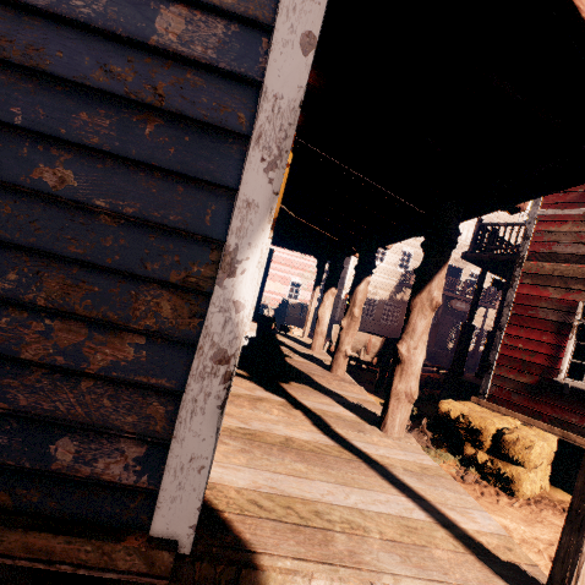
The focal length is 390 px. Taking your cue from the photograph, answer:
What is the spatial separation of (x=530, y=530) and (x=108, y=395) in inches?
221

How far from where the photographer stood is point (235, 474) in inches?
91.9

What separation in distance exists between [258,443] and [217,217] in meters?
1.92

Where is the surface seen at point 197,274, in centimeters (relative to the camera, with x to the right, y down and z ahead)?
(-38, -6, 160)

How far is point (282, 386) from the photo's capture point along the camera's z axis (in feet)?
15.8

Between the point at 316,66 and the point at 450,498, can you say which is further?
the point at 316,66

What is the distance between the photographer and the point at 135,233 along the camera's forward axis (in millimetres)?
1595

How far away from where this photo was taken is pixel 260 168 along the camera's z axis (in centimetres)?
160

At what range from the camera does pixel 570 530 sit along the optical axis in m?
1.69

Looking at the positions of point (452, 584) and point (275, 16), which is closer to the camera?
point (275, 16)

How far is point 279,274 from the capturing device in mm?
28412

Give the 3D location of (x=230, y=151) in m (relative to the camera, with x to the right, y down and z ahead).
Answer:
(-0.24, -0.56, 1.62)

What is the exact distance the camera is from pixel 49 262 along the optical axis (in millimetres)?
1573

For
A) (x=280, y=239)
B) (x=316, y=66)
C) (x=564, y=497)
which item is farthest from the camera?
(x=280, y=239)

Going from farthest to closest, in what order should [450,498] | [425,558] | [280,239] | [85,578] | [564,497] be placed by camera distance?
[280,239] → [564,497] → [450,498] → [425,558] → [85,578]

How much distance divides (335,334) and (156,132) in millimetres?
10360

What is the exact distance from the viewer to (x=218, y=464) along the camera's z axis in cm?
241

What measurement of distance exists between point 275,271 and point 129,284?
26778mm

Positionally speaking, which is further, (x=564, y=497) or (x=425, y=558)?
(x=564, y=497)

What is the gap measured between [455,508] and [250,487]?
1.44m

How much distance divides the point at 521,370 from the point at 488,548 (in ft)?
20.4

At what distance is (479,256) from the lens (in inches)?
466

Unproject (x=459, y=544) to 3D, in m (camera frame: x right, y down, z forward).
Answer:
(0.97, 1.46, 2.12)
